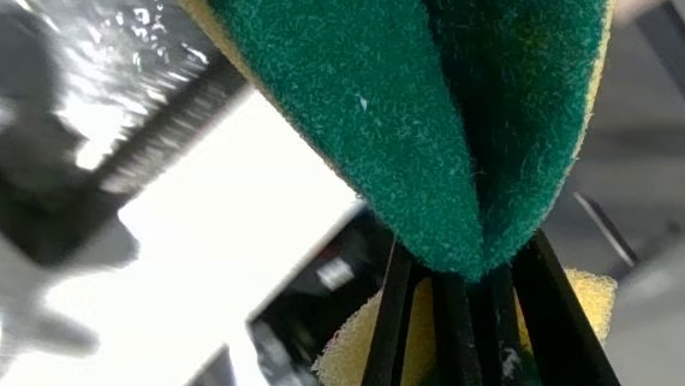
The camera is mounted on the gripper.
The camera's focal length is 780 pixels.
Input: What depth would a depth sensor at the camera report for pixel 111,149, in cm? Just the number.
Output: 66.1
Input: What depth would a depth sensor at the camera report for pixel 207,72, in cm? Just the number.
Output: 68.6
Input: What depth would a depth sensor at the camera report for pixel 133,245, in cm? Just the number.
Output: 46.4
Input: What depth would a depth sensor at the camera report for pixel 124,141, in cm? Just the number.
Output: 66.4
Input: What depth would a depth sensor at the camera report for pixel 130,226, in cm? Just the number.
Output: 46.3
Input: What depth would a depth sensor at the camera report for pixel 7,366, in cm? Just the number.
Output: 44.1
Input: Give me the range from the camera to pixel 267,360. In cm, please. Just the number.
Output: 115.1
